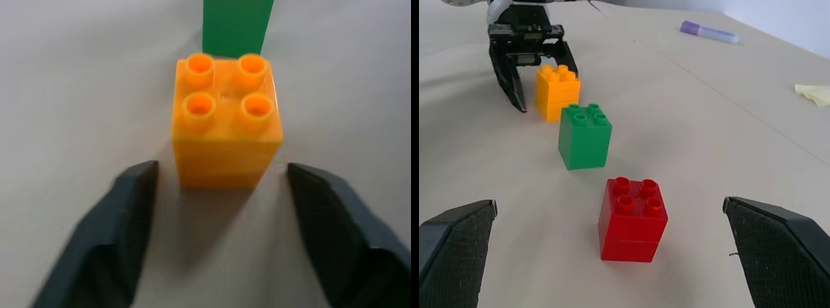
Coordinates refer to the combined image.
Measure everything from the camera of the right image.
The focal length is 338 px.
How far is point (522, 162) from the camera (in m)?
0.256
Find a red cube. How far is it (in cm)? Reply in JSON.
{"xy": [633, 219], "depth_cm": 17.7}
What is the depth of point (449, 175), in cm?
23.3
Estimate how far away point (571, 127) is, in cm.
23.8
